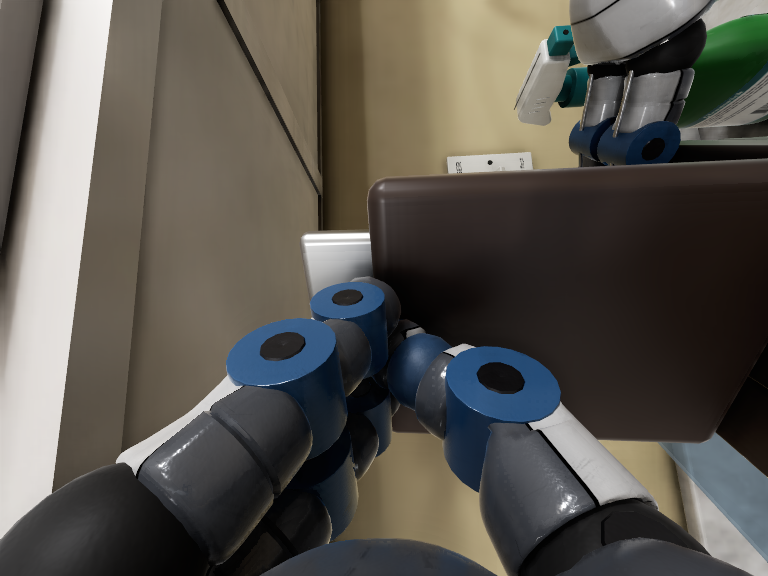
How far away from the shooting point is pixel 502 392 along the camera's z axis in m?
0.070

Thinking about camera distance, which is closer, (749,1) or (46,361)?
(46,361)

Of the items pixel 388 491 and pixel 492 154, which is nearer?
pixel 388 491

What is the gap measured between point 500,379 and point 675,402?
0.334 ft

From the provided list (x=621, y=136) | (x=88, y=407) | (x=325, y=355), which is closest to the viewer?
(x=325, y=355)

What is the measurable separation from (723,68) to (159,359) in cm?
45.7

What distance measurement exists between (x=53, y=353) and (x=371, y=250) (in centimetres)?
9.3

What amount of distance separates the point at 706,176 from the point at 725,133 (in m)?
0.447

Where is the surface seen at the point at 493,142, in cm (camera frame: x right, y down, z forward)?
(15.2, -20.1, 42.1)

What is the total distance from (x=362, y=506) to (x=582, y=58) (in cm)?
43.5

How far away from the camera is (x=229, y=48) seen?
0.183m

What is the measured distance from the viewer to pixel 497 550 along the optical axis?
0.182 ft

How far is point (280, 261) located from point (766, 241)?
0.843 feet

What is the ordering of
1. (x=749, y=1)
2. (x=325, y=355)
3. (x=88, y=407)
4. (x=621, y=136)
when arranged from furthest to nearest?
(x=749, y=1) → (x=621, y=136) → (x=88, y=407) → (x=325, y=355)

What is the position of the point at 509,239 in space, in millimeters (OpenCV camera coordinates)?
(41, -16, 98)

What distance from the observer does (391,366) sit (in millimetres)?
92

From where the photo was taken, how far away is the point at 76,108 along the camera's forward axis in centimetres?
9.3

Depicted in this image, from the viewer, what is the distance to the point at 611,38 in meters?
0.129

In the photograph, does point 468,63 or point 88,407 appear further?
point 468,63

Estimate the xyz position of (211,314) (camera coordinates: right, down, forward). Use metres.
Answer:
(-0.086, 0.013, 0.152)

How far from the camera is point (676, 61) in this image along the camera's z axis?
0.403ft

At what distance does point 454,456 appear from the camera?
0.254ft

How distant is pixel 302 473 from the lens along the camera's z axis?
74 millimetres
